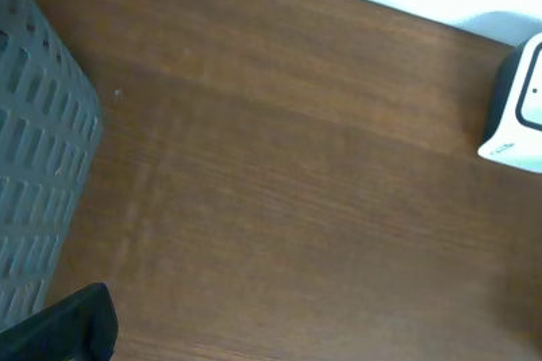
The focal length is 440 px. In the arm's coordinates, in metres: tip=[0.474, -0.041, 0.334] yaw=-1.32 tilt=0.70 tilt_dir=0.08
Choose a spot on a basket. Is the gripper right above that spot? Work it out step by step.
Basket: at (2, 129)
Spot straight below the gripper: (281, 265)
Gap right in the image ≈ -0.171 m
Gap up in the image ≈ 0.079 m
Image right, in the arm's axes = (cos(yaw), sin(yaw)) = (cos(-1.32), sin(-1.32)) = (0.248, -0.969)
Image up, in the arm's axes = (-sin(yaw), cos(yaw)) = (0.969, 0.248)
Move = gap right × image right + gap up × image up = -0.171 × (0.248, -0.969) + 0.079 × (0.969, 0.248) = (0.034, 0.185) m
New position = tip + move = (0.474, -0.041) + (0.034, 0.185) = (0.508, 0.144) m
Length of the move = √(0.034² + 0.185²) = 0.188 m
Lined up (within 0.02 m)? 0.188 ≥ 0.02, so no
